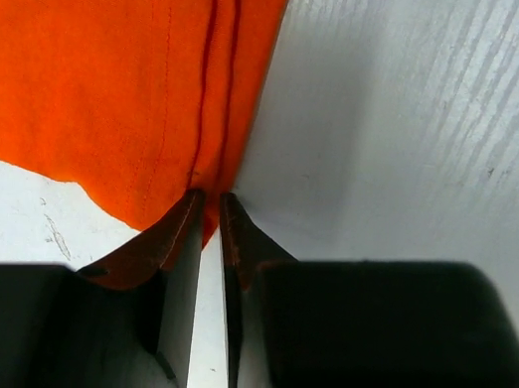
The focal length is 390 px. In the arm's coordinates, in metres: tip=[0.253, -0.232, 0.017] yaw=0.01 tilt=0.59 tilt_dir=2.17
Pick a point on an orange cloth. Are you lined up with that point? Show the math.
Orange cloth: at (91, 48)
Going straight down, the gripper lands at: (211, 200)
Offset right in the picture ≈ -0.042 m
Offset up in the picture ≈ 0.055 m
Picture right, in the arm's axes = (cos(yaw), sin(yaw)) = (cos(0.01), sin(0.01)) = (1.000, 0.010)
Picture up, in the arm's axes = (-sin(yaw), cos(yaw)) = (-0.010, 1.000)
Move = offset right · picture right + offset up · picture up = -0.042 · (1.000, 0.010) + 0.055 · (-0.010, 1.000) = (-0.043, 0.055) m
Target = tip + move = (0.253, -0.232) + (-0.043, 0.055) = (0.210, -0.177) m
Length of the move = √((-0.043)² + 0.055²) = 0.070 m
Lined up (within 0.02 m)? 0.070 ≥ 0.02, so no
